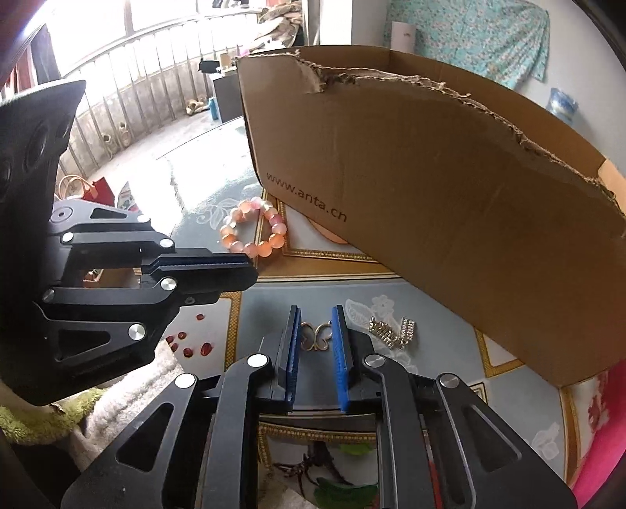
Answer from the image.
<question>Depth-wise, point (301, 140) or the box at (430, 188): which comes first?</question>
<answer>The box at (430, 188) is closer.</answer>
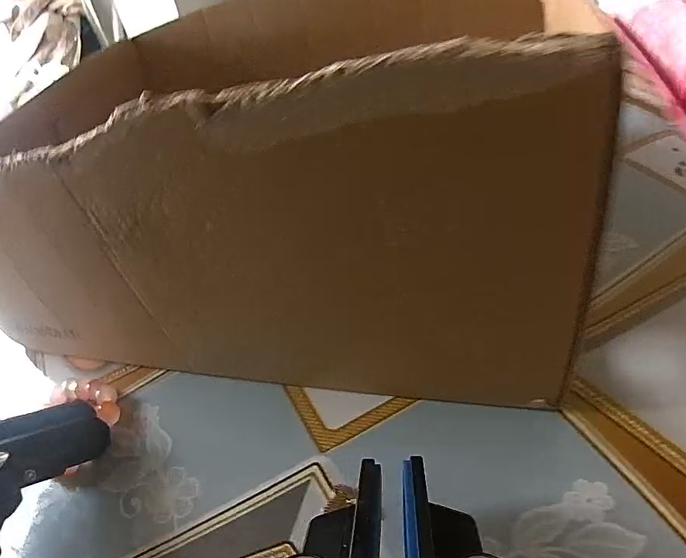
<question>Depth-wise, point (444, 169) or point (142, 532): which comes first?</question>
<answer>Point (444, 169) is closer.</answer>
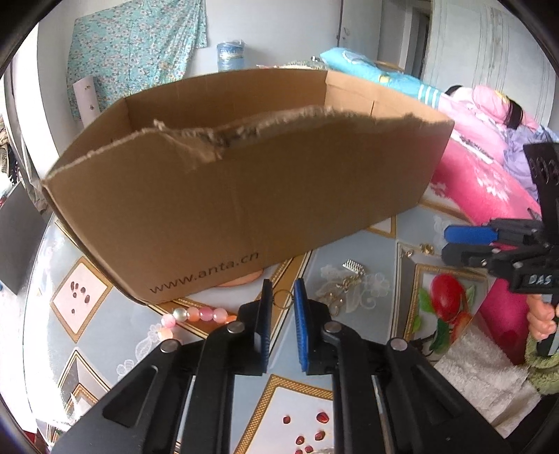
<question>Depth-wise, the cardboard box at (244, 196) or point (437, 271): which comes first?</question>
<answer>The cardboard box at (244, 196) is closer.</answer>
